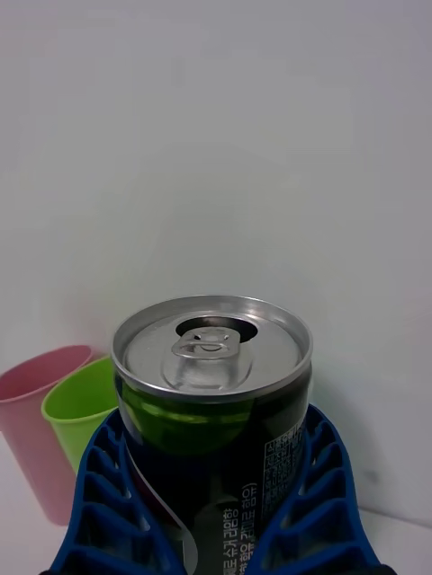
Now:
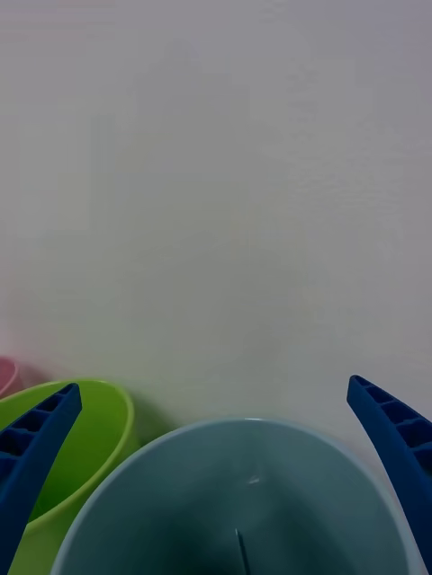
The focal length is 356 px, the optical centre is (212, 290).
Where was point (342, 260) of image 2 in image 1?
[280, 250]
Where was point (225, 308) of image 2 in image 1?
[223, 287]
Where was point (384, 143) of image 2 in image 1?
[290, 189]
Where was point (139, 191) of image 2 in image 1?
[168, 223]
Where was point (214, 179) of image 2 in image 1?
[210, 213]
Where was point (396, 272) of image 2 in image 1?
[307, 254]
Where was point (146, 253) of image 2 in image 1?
[174, 260]
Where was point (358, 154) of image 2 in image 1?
[279, 195]
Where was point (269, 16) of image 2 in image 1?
[228, 132]
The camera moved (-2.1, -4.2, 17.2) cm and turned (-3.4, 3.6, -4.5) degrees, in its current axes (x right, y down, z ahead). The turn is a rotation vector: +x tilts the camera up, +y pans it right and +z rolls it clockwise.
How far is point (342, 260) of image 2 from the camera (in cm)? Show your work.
Match in image 1: (280, 250)
Lens distortion: small
With the camera's turn undone = (280, 250) rotated by (3.4, -3.6, 4.5) degrees = (261, 234)
Shift in x = 261 - 342 = -81 px
Pixels from centre = 261 - 212 = 49 px
Depth = (focal length * move right - pixels from centre * move ahead) / shift = (356 * (-2.1) - 49 * 17.2) / (-81) = (-747.6 - 842.8) / (-81) = -1590.4 / (-81) = 19.6 cm
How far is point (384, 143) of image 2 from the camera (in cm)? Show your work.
Match in image 1: (290, 189)
Lens distortion: small
With the camera's turn undone = (290, 189) rotated by (3.4, -3.6, 4.5) degrees = (277, 173)
Shift in x = 277 - 384 = -107 px
Pixels from centre = 277 - 212 = 65 px
Depth = (focal length * move right - pixels from centre * move ahead) / shift = (356 * (-2.1) - 65 * 17.2) / (-107) = (-747.6 - 1118) / (-107) = -1865.6 / (-107) = 17.4 cm
